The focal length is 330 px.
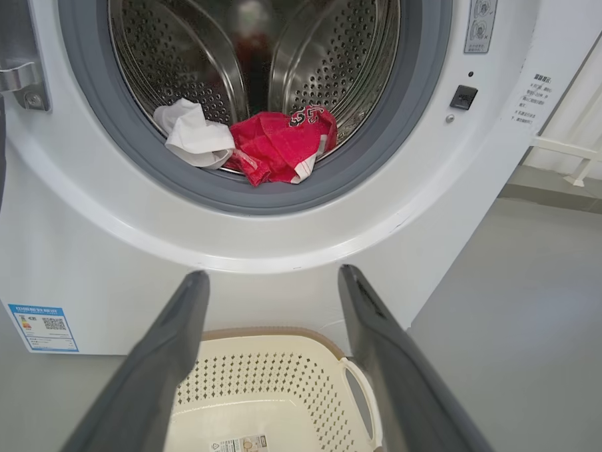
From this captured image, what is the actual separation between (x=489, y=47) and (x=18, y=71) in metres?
0.387

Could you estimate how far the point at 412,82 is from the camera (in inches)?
11.75

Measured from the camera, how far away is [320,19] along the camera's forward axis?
500 mm

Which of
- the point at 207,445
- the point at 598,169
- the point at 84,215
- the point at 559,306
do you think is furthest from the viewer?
the point at 598,169

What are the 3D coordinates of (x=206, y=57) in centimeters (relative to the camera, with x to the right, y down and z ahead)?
(-15.1, -26.8, 49.9)

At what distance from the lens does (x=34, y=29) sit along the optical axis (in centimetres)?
22.0

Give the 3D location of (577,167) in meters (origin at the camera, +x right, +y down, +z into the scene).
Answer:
(1.134, -0.242, 1.353)

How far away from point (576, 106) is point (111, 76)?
1.568 meters

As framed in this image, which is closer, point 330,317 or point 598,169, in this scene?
point 330,317

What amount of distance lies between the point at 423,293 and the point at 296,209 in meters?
0.236

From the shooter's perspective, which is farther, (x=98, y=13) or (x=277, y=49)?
(x=277, y=49)

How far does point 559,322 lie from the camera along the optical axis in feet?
2.497

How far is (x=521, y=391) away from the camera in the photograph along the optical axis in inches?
23.03

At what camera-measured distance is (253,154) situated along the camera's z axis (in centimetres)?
38.4

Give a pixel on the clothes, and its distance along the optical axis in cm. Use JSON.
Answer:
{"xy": [270, 146], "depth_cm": 38.0}

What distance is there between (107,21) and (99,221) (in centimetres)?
18.1

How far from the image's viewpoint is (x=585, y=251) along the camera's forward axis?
1.056m

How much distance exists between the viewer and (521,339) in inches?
27.22
